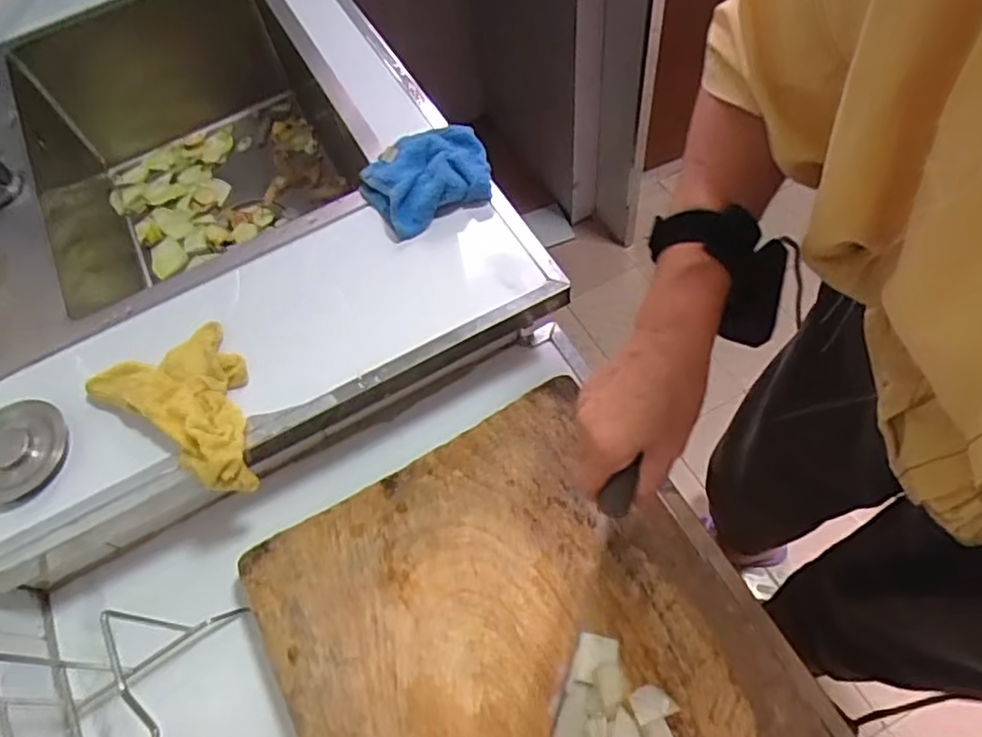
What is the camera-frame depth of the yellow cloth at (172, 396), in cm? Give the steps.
Edges: (85, 385), (246, 384)
Actual size across the line of sight ≈ 12.7 cm
Size in pixels = √((246 − 85)² + (385 − 384)²) = 161 px
Focal length ≈ 650 px
Distance = focal length × actual size ÷ size in pixels = 650 × 12.7 ÷ 161 = 51.3 cm
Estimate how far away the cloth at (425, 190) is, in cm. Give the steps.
Edges: (368, 203), (484, 148)
Actual size across the line of sight ≈ 11.9 cm
Size in pixels = √((484 − 368)² + (203 − 148)²) = 128 px
Distance = focal length × actual size ÷ size in pixels = 650 × 11.9 ÷ 128 = 60.4 cm
